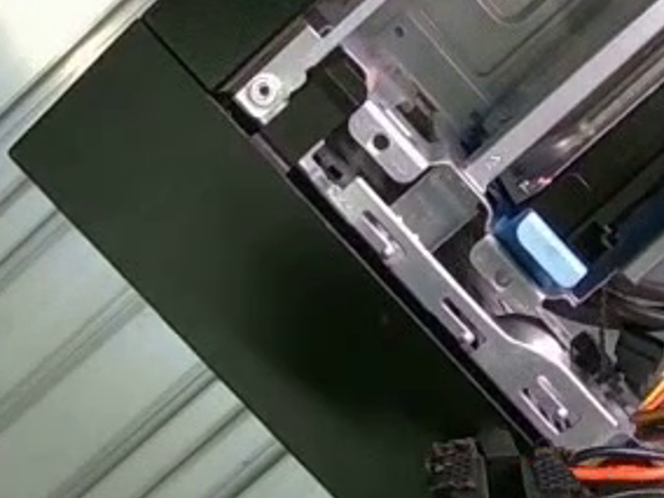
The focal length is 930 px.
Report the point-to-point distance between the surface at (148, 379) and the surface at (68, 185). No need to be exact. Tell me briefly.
0.20 m or so.
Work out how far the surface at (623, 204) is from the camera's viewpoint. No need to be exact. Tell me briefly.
Roughly 0.18 m from the viewpoint.
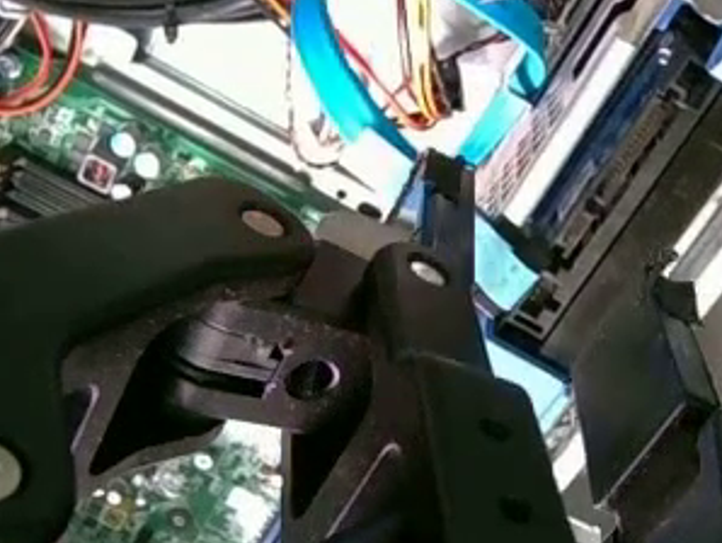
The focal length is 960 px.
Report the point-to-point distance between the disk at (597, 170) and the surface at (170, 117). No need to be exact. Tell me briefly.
0.20 m or so.
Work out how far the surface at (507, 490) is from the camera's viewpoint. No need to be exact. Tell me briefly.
Roughly 0.08 m from the viewpoint.
